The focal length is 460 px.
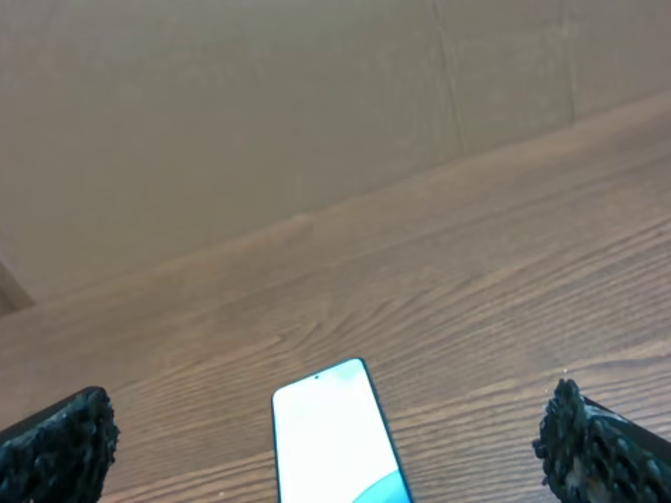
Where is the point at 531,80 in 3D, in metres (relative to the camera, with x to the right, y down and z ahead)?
(0.245, -0.214, 0.563)

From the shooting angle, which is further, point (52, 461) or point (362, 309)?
point (362, 309)

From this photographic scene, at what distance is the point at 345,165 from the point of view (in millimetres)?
603

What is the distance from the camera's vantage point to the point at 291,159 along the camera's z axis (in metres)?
0.598

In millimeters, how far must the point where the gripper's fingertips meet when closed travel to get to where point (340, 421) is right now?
214

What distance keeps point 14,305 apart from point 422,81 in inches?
26.64

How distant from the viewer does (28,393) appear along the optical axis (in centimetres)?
47.9

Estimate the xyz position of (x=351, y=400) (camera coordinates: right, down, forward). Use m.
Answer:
(0.011, 0.101, 0.306)

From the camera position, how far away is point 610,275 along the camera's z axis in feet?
1.101

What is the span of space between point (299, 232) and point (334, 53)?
0.724ft

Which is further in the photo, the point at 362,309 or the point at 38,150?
the point at 38,150

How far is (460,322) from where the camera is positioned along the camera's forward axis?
34.8cm

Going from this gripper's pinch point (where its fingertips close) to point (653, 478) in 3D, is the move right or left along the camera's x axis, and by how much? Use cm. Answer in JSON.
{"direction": "right", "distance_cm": 4.8}

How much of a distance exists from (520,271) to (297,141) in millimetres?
334

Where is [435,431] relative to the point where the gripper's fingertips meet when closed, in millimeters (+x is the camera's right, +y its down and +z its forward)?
(62, 76, 182)

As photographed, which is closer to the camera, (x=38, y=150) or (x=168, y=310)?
(x=168, y=310)

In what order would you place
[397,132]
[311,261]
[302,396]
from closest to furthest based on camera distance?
1. [302,396]
2. [311,261]
3. [397,132]

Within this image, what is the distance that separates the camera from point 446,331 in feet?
1.129

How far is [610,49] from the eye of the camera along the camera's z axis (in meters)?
0.549

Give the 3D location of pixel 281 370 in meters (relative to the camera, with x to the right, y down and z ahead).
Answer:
(-0.044, 0.098, 0.371)

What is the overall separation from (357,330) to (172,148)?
0.364 meters

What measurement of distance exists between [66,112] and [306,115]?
0.298 meters

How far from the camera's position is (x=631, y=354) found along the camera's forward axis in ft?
0.900

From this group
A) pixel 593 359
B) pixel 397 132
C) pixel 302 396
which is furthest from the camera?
pixel 397 132

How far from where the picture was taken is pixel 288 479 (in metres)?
0.272

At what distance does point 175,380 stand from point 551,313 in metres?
0.319

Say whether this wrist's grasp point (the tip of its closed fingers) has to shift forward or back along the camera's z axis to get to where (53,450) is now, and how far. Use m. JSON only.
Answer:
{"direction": "back", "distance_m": 0.020}
